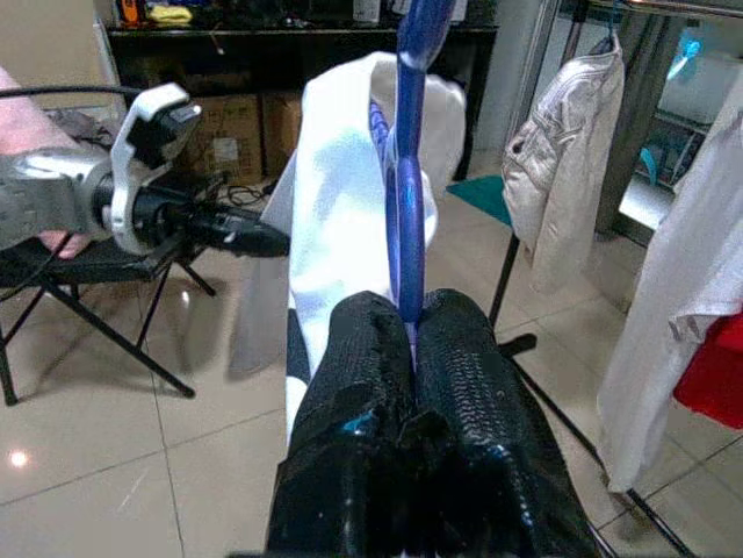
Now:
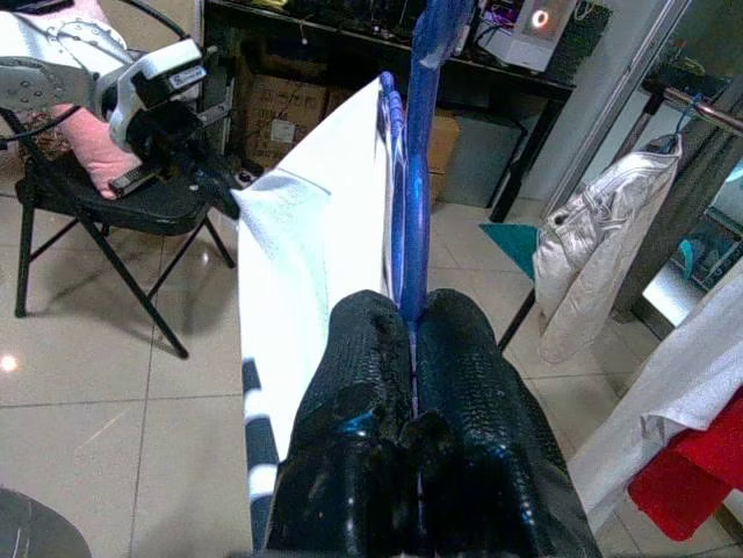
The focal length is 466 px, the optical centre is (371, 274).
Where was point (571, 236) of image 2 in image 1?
[532, 161]
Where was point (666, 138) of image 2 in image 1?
[601, 43]
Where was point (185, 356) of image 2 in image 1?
[191, 395]
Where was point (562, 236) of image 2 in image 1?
[524, 163]
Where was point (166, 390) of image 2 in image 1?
[182, 433]
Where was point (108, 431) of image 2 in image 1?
[135, 491]
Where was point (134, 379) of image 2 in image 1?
[146, 432]
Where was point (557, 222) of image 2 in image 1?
[516, 151]
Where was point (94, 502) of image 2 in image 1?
out of view
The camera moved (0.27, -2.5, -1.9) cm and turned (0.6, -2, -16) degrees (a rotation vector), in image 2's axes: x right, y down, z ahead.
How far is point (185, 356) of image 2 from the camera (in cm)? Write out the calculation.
Match in image 1: (191, 395)
Lens distortion: small
With the camera's turn undone = (191, 395) rotated by (-0.6, 2, 16) degrees = (182, 347)
Disparity in y = 347 - 356 = -9 px, too small to triangulate
Depth: about 115.4 cm
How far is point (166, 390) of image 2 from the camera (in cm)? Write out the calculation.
Match in image 1: (182, 433)
Lens distortion: small
With the camera's turn undone = (182, 433) rotated by (-0.6, 2, 16) degrees = (163, 381)
Disparity in y = 381 - 390 = -9 px, too small to triangulate
Depth: about 107.4 cm
